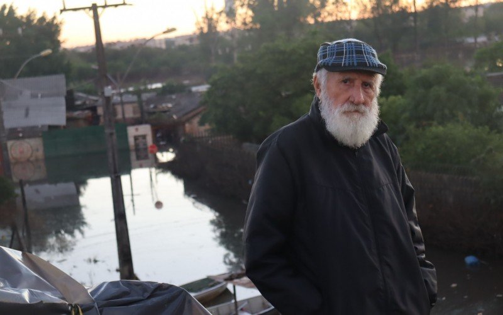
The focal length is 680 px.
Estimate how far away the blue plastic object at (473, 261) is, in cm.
1582.8
